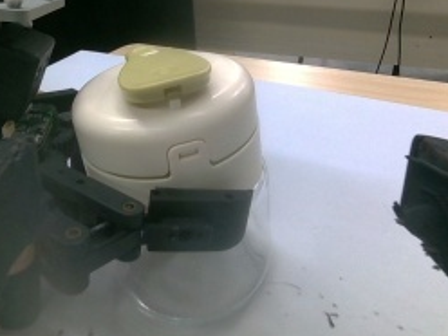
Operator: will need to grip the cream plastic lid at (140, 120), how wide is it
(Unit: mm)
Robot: Approximately 72 millimetres.
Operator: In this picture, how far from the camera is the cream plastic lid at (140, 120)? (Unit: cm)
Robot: About 13.9 centimetres from the camera.
